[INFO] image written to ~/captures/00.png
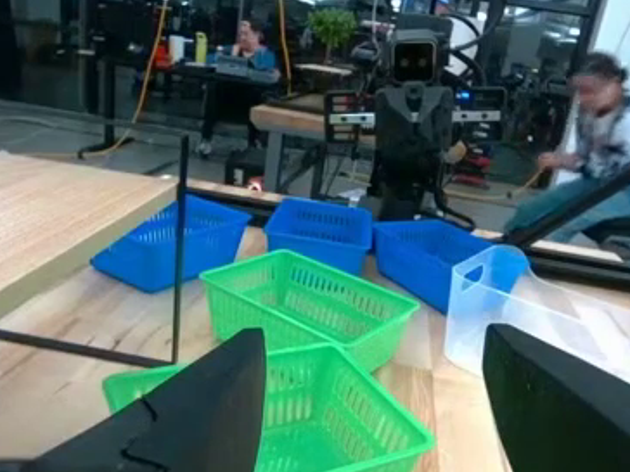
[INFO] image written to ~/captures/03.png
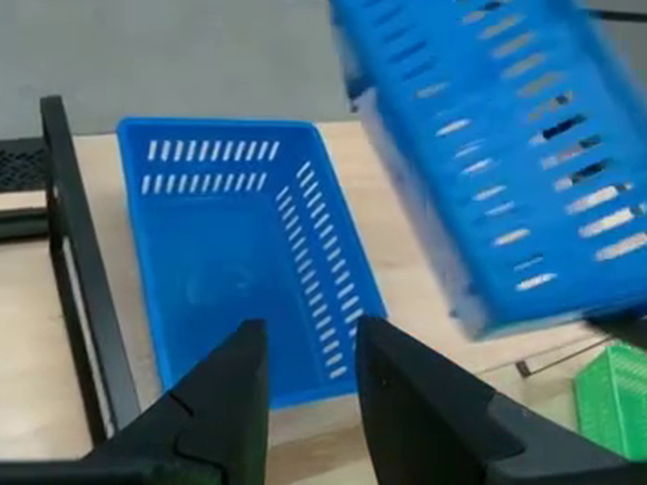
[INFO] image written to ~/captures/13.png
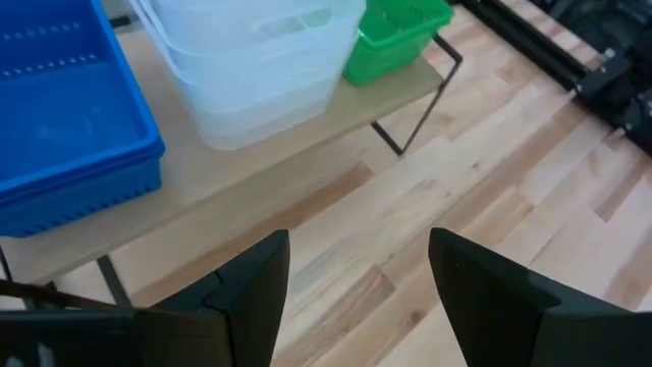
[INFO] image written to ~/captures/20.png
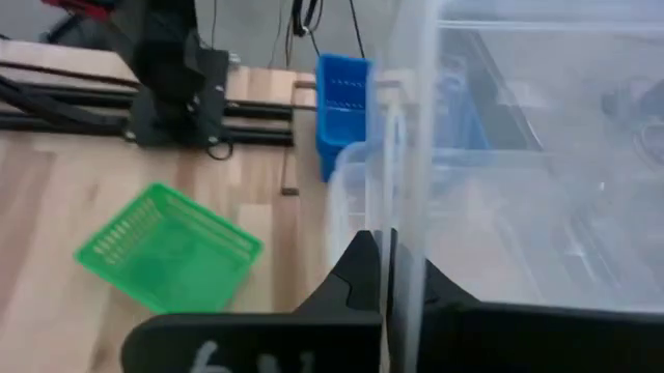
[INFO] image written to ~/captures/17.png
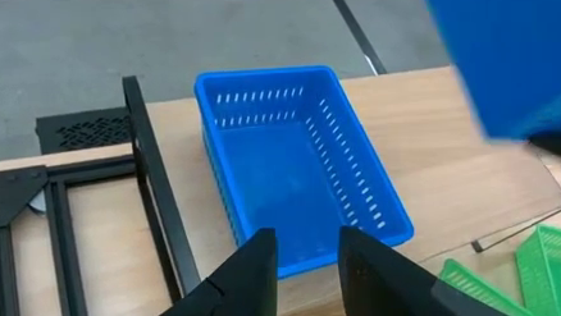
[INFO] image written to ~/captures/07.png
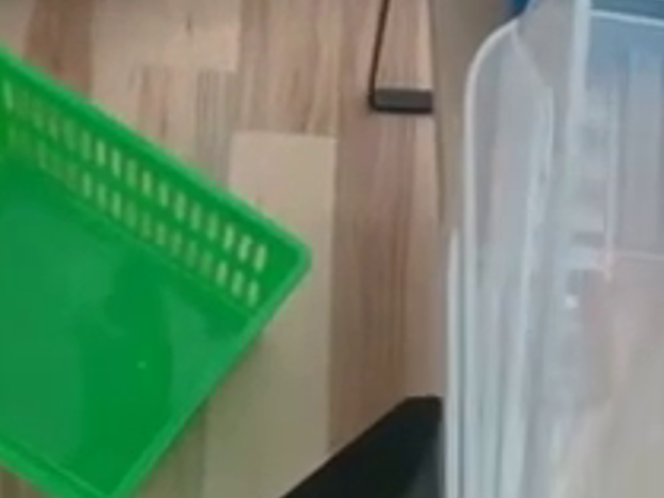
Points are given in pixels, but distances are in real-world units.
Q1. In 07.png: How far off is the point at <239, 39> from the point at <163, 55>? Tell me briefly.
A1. Somewhere around 34 mm.

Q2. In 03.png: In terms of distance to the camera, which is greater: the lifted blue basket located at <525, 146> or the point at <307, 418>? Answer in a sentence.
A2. The point at <307, 418> is more distant.

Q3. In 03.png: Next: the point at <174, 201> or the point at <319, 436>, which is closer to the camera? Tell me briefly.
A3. The point at <174, 201>, I think.

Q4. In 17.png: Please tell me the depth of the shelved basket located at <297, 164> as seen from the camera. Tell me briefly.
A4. Roughly 340 mm.

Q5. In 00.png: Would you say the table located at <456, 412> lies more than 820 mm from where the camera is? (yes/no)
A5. No.

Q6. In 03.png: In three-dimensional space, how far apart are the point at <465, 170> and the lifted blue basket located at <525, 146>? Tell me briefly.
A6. Looks like 22 mm.

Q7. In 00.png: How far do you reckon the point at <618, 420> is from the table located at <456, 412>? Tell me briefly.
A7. About 381 mm.

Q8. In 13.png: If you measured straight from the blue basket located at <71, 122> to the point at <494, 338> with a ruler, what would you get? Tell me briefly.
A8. About 293 mm apart.

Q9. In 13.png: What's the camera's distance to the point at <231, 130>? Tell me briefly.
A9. Roughly 249 mm from the viewpoint.

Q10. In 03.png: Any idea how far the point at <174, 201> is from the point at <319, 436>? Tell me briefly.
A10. Best guess: 234 mm.

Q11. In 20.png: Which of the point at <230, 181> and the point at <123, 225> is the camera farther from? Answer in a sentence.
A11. The point at <230, 181> lies farther out.

